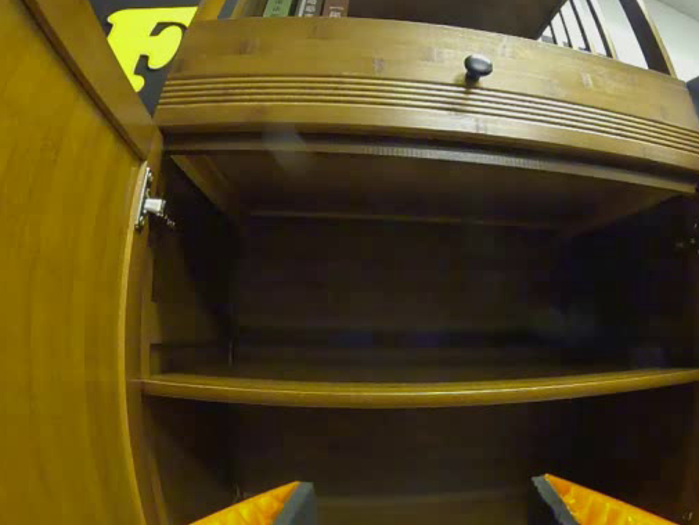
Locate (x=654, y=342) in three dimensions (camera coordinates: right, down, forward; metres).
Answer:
(0.363, 0.109, 0.433)

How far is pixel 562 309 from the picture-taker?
0.66 m

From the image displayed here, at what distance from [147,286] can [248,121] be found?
17.3 cm

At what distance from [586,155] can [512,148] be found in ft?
0.24

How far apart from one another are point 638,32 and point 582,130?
306mm

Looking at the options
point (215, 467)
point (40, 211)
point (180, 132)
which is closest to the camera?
point (40, 211)

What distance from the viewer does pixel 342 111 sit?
0.34 m

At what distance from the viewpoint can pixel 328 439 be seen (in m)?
0.66

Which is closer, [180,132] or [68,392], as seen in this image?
[68,392]

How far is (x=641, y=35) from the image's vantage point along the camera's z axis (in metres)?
0.43

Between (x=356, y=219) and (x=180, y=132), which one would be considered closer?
(x=180, y=132)

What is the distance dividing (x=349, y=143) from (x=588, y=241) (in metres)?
0.45

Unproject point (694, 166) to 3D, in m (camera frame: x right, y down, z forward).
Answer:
(0.351, -0.119, 0.347)

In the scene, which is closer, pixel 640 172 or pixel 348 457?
pixel 640 172

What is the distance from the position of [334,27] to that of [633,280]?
49.3 centimetres

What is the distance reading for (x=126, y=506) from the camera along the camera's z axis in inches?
9.90

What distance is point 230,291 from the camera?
62.5cm

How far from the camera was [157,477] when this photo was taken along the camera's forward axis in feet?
1.05

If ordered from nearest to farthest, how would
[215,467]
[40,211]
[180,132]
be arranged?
[40,211], [180,132], [215,467]

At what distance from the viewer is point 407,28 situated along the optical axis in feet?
1.23

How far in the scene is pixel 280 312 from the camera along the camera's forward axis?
66.1 centimetres

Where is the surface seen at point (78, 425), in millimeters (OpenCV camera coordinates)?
(-170, 108, 216)

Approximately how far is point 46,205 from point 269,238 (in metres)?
0.49
